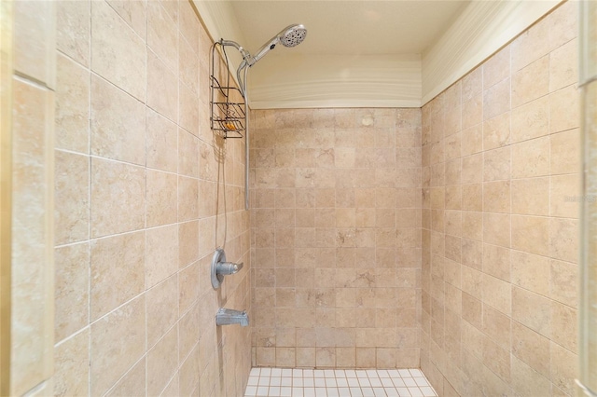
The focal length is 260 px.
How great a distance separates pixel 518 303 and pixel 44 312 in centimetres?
149

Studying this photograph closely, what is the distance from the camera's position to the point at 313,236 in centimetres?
200

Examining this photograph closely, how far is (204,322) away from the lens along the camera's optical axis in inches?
41.3

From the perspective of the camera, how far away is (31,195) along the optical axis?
255mm

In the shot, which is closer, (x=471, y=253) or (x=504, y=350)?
(x=504, y=350)

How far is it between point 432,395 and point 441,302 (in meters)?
0.63

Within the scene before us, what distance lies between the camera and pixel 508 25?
1.17 meters

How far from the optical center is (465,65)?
58.6 inches

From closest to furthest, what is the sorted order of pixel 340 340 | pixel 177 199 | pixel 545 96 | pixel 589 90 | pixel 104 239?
1. pixel 589 90
2. pixel 104 239
3. pixel 177 199
4. pixel 545 96
5. pixel 340 340

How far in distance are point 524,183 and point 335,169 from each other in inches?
44.9

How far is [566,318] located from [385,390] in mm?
1280

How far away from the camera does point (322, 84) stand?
201 cm

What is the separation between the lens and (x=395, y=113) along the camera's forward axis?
79.3 inches

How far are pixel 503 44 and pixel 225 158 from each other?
142 centimetres

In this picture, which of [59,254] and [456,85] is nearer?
[59,254]

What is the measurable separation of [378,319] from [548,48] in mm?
1818

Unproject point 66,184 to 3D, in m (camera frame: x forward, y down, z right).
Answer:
(0.43, -0.02, -0.38)

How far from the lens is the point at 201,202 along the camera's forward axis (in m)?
1.04

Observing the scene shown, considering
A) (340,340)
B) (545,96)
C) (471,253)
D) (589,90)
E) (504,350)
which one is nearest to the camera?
(589,90)

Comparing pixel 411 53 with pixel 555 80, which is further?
pixel 411 53

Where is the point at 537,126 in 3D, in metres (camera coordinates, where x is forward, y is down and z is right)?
(1.03, -0.29, 0.94)

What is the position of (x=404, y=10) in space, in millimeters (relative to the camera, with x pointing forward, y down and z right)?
(1537, -1109, 625)

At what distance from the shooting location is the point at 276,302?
200 centimetres
